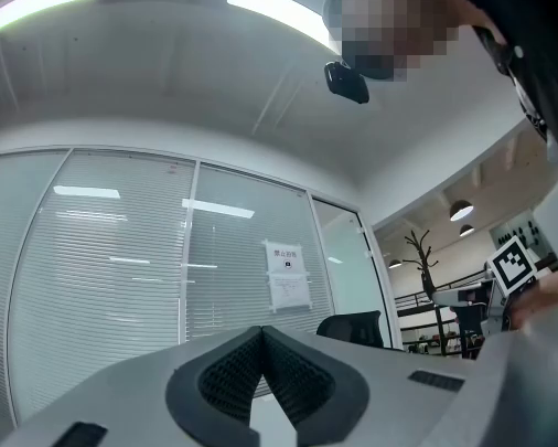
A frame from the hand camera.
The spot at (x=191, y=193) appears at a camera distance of 103.2 cm.
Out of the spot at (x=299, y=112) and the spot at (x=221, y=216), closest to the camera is the spot at (x=221, y=216).
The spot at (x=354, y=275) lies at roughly 156.0 cm from the camera.
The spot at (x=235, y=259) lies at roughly 97.2 cm from the camera.
